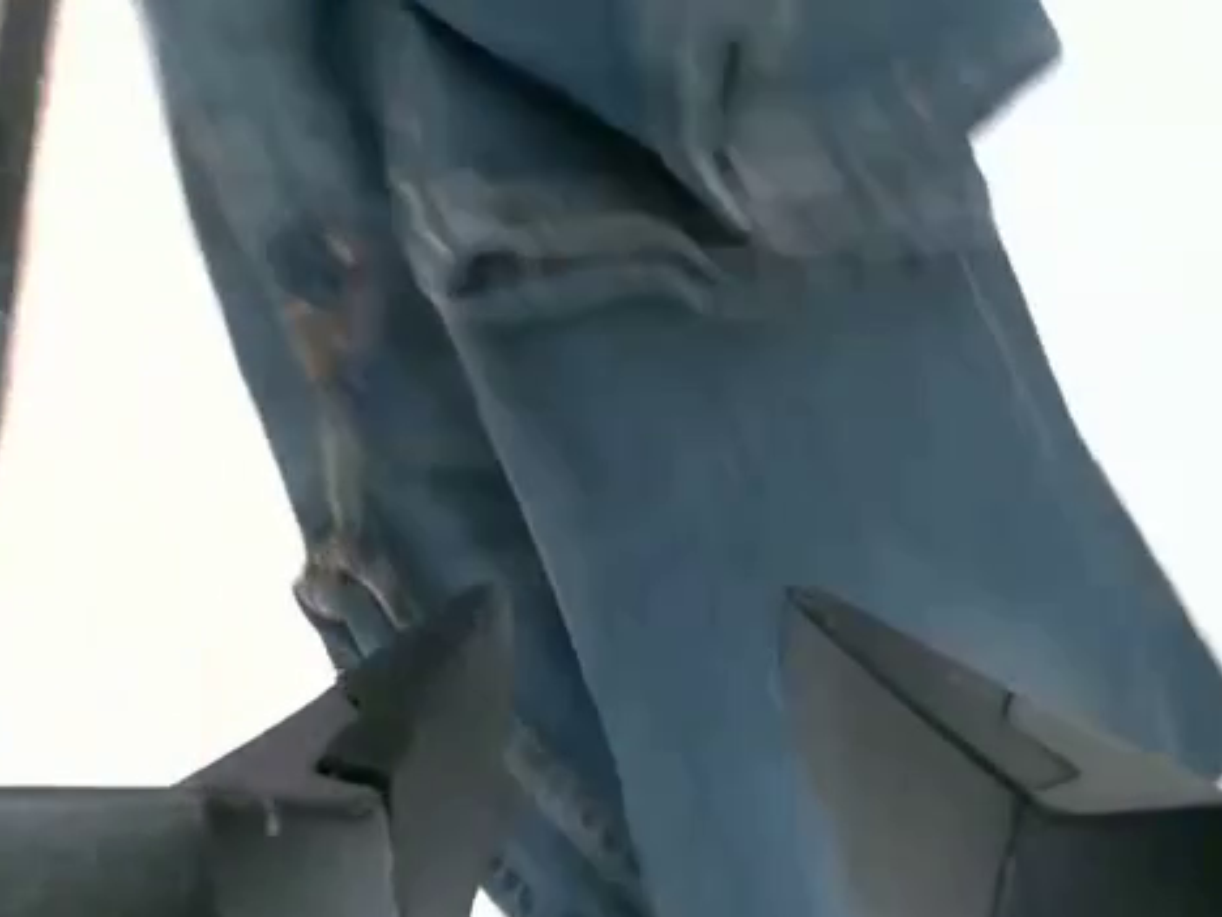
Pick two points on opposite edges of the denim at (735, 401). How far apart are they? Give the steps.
Physical span: about 24.7 cm
Endpoints: (302, 527), (1027, 317)
Span in pixels = sqrt((1027 - 302)^2 + (527 - 317)^2) = 755 px
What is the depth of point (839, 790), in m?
0.087
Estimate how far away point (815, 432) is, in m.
0.256
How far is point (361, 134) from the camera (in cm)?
24.5
